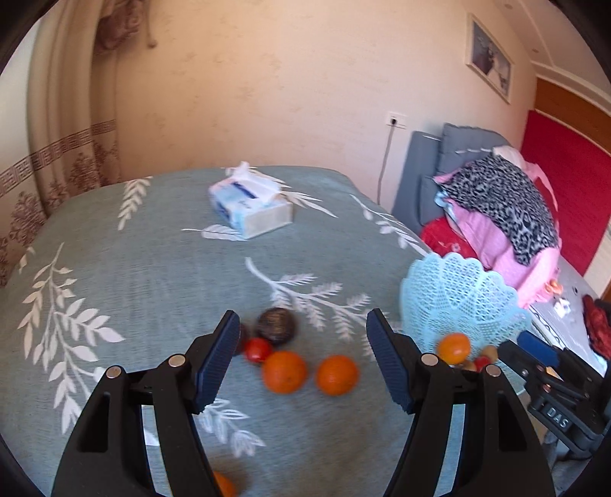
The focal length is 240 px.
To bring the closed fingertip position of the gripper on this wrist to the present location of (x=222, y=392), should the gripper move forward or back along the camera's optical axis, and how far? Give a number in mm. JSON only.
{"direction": "forward", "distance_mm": 46}

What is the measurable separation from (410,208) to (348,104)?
812 mm

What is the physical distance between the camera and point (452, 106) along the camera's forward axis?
4.194 feet

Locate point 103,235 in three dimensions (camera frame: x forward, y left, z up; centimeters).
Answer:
(30.1, 34.9, 3.0)

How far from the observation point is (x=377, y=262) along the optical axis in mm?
349

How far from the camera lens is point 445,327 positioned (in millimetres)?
254

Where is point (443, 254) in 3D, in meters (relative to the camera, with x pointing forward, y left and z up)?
(1.249, -0.858, -0.011)

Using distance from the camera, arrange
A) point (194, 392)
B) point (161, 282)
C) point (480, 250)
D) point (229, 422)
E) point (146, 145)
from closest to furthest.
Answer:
point (194, 392) < point (229, 422) < point (161, 282) < point (146, 145) < point (480, 250)

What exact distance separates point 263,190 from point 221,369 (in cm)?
31.1

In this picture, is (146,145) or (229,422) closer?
(229,422)

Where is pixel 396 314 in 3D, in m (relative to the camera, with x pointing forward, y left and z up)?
(0.275, -0.119, -0.079)

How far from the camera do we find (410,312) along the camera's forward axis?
248 millimetres

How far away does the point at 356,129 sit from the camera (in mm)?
1183

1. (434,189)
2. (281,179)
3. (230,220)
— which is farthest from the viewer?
(434,189)

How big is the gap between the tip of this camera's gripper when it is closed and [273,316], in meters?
0.105

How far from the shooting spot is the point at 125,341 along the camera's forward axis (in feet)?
0.613

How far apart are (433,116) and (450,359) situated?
172.0 centimetres

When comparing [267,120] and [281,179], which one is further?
[267,120]

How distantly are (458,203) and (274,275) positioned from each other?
136.6 cm

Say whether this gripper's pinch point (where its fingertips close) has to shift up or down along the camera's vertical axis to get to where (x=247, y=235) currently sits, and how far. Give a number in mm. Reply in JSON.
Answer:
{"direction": "up", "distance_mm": 61}

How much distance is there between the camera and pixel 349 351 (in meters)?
0.230

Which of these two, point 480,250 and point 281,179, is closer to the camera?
point 281,179

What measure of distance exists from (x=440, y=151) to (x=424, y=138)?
14.6cm

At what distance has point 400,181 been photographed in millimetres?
1514

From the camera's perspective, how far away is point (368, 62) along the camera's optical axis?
3.102ft

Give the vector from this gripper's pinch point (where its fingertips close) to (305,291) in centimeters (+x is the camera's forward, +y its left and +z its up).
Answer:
(15.7, -0.3, -1.3)

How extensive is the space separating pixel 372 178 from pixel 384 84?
624 millimetres
